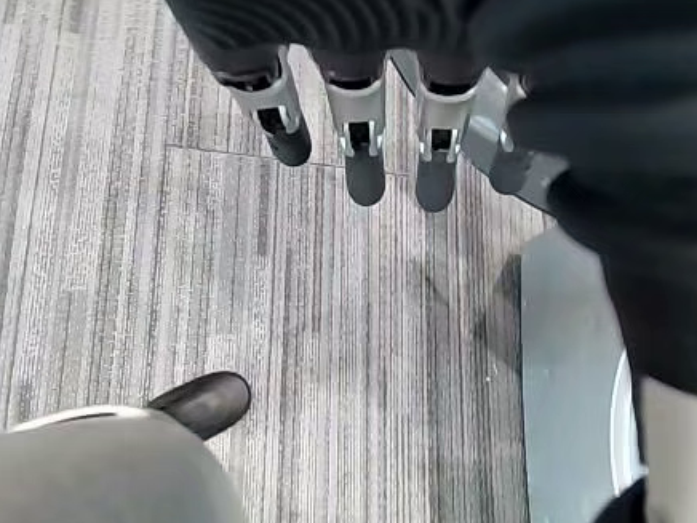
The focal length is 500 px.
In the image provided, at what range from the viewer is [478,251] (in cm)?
63.8

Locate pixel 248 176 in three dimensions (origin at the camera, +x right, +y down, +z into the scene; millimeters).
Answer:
(-113, -98, 611)

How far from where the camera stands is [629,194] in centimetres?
6.0

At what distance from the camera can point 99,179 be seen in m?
0.583

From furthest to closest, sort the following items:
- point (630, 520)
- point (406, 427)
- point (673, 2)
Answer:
1. point (406, 427)
2. point (630, 520)
3. point (673, 2)

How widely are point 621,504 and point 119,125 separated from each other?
0.621 m

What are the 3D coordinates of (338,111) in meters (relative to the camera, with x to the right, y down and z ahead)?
(-0.002, -0.043, 0.146)

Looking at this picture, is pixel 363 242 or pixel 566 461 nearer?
pixel 566 461

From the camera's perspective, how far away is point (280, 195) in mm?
612

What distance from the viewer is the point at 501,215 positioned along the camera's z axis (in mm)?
655

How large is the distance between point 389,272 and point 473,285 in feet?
0.371

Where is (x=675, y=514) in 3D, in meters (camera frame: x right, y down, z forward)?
(0.058, 0.045, 0.081)

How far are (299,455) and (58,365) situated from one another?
256 mm

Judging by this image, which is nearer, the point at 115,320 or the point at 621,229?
the point at 621,229

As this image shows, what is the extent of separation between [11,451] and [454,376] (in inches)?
19.41

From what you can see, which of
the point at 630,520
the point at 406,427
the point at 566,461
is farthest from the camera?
the point at 406,427

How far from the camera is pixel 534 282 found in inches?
22.81

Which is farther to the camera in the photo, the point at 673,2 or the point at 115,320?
the point at 115,320

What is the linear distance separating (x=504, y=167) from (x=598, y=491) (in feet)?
1.378

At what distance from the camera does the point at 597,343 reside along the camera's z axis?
45.9cm

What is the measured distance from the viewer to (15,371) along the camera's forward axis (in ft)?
1.739

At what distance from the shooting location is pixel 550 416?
0.516 m

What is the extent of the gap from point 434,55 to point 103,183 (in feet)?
1.863
